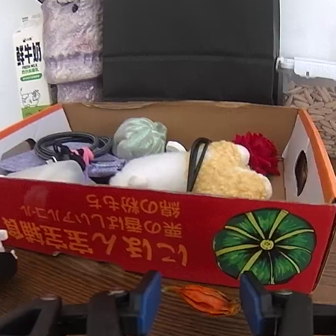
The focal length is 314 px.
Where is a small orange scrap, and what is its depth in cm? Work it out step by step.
Pixel: (206, 299)
Opposite edges: (198, 311), (206, 286)
Apparent span = √((206 − 198)² + (311 − 286)²) = 26 px
True span ≈ 1.6 cm
Distance = focal length × true span ÷ apparent span = 314 × 1.6 ÷ 26 = 19.3 cm
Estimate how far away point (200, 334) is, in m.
0.169
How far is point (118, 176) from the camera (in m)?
0.251
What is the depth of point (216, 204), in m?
0.167
